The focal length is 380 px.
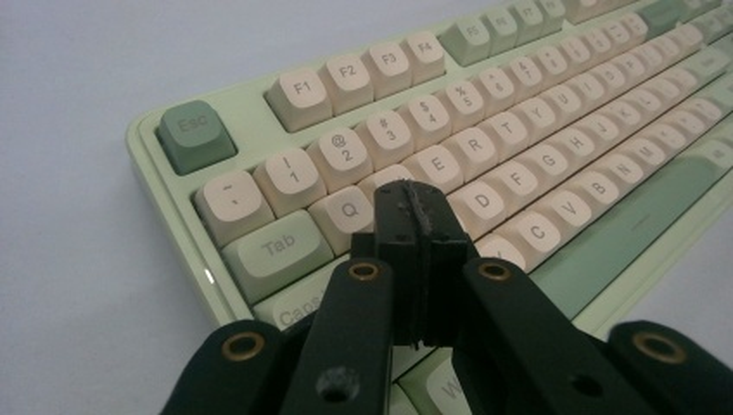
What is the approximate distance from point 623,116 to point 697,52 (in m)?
0.100

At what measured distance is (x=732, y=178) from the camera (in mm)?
168

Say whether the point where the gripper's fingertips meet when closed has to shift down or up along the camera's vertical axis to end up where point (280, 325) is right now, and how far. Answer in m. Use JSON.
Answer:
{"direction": "down", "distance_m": 0.028}

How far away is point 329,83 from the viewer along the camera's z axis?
0.439 ft

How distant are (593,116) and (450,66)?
6.6cm

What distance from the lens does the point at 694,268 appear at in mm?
169

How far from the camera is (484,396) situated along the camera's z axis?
0.066 m

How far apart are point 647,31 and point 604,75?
58mm

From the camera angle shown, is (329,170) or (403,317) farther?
(329,170)

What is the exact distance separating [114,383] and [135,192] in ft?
0.217

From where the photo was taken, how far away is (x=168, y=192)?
0.112m

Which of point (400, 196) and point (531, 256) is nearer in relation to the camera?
point (400, 196)

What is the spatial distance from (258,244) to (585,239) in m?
0.110

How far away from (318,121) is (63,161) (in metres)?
0.099

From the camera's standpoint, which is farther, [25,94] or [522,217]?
[25,94]

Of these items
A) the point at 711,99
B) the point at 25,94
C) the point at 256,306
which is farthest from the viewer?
the point at 711,99

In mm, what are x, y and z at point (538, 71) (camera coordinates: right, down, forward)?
(75, -59, 163)

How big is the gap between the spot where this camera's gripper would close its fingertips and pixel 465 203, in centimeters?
2.8

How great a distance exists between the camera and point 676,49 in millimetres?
201

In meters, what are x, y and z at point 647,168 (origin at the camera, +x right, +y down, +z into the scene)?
(0.115, -0.016, 0.153)

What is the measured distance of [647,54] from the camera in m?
0.193

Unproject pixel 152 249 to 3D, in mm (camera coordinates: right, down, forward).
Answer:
(-75, 15, 131)

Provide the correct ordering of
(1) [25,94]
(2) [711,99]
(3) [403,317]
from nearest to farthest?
(3) [403,317]
(1) [25,94]
(2) [711,99]

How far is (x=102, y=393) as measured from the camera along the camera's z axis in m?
0.108

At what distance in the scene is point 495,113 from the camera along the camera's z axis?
153mm

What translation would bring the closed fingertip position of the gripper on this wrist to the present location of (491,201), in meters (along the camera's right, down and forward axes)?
(0.033, -0.004, 0.016)

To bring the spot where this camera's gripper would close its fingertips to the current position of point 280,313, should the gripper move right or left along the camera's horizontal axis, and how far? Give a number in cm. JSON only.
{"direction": "left", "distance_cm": 3.2}
